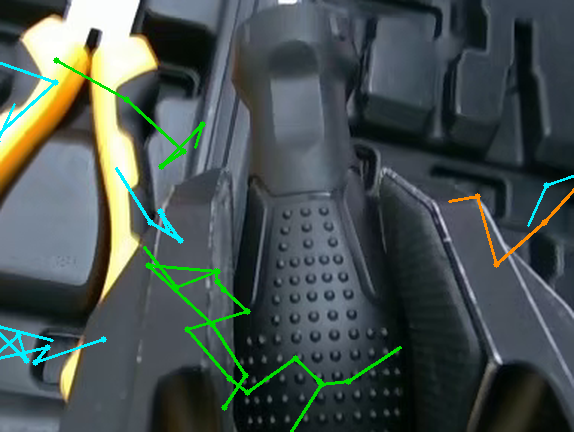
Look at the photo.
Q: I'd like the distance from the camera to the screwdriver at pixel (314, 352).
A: 7.2 cm
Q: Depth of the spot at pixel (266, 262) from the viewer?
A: 7.8 cm
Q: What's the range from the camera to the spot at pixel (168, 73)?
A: 16.7 cm
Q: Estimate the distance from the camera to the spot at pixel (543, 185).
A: 18.3 cm
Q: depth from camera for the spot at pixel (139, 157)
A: 14.3 cm
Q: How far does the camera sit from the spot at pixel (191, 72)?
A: 17.0 cm
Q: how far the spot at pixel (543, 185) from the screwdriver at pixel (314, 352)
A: 13.7 cm
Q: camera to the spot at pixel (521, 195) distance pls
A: 18.1 cm
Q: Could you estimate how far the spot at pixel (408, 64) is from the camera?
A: 17.4 cm
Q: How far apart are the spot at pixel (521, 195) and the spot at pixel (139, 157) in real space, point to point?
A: 11.5 cm
